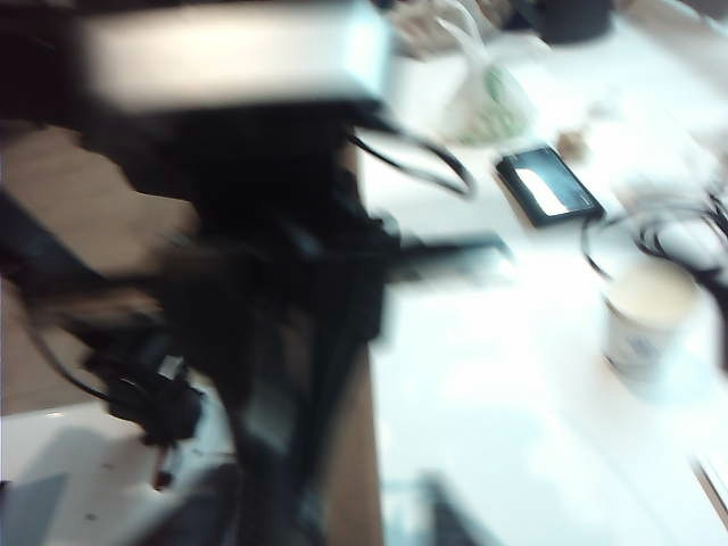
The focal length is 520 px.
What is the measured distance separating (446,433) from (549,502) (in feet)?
0.33

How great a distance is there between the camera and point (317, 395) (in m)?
0.15

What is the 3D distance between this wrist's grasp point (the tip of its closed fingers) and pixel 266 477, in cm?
5.3

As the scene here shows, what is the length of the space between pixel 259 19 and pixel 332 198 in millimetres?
69

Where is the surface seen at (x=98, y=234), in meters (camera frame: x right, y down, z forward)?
(-1.249, -0.167, 2.385)

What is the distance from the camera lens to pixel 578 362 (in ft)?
1.66

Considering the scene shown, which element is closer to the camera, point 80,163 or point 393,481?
point 393,481

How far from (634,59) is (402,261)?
3.297ft

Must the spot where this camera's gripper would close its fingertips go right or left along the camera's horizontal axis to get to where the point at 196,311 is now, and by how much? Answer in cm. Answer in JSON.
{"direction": "left", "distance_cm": 4.4}

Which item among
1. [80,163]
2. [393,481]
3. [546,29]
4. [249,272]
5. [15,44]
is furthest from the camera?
[80,163]

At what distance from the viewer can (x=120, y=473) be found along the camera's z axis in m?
0.51

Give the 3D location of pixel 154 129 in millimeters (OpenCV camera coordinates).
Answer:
(-51, -33, 122)

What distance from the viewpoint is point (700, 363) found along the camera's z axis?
480mm

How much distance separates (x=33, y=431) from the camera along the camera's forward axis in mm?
568

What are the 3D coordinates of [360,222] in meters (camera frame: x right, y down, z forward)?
(-0.004, -0.018, 0.187)

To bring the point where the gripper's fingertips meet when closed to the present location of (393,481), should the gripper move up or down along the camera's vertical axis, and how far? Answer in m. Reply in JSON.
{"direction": "down", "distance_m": 0.146}

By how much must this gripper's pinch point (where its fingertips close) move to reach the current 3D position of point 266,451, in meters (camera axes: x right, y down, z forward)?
(-0.020, 0.012, 0.047)

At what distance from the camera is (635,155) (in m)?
0.74

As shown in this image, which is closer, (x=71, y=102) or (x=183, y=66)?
(x=183, y=66)

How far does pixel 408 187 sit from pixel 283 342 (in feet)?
2.15

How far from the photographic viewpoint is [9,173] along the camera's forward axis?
310.8 cm

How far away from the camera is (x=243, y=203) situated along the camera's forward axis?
17.8 centimetres

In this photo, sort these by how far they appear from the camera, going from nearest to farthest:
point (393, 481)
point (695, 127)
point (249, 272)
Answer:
point (249, 272), point (393, 481), point (695, 127)

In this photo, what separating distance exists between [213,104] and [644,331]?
0.40 meters

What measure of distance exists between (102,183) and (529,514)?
2.92 metres

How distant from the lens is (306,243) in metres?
0.17

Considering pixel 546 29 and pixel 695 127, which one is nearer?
pixel 695 127
